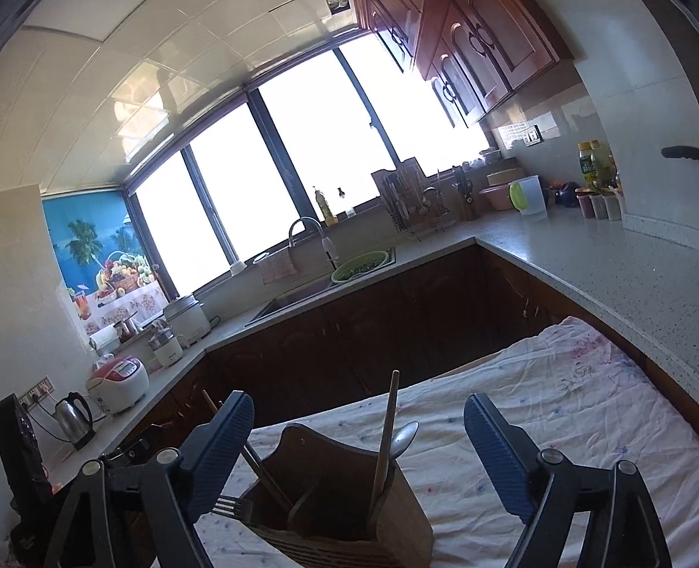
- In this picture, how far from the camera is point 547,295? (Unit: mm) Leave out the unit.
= 603
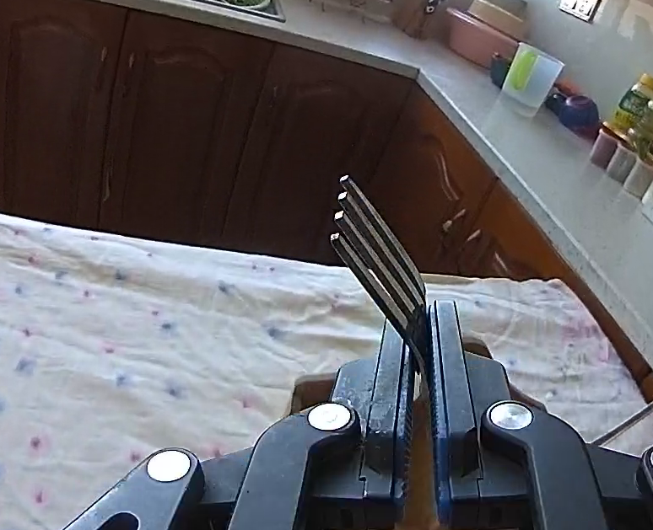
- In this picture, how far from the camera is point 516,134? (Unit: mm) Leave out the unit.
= 1035
